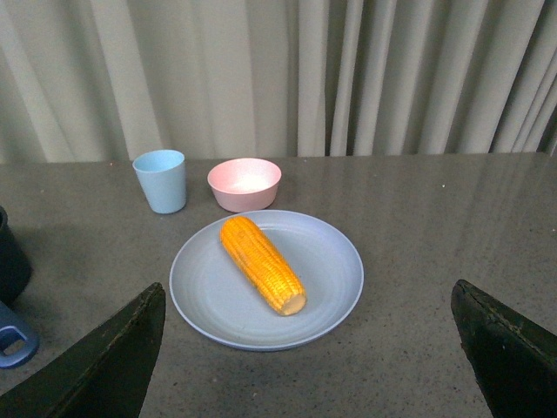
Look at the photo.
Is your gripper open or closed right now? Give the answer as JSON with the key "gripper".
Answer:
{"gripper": "open"}
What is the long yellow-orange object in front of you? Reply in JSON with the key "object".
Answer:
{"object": "corn cob"}
Range to the corn @ column 260, row 265? Round it.
Answer:
The distance from the camera to the corn @ column 260, row 265 is 38 centimetres.
Taking 100 centimetres as the threshold, is the surface at column 486, row 124 beyond it from the camera? (Y/N)
Answer:
N
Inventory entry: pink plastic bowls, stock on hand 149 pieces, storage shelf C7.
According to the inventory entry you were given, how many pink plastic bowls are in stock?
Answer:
There are 149 pieces in stock.
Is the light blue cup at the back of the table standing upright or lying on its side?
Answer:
Standing upright
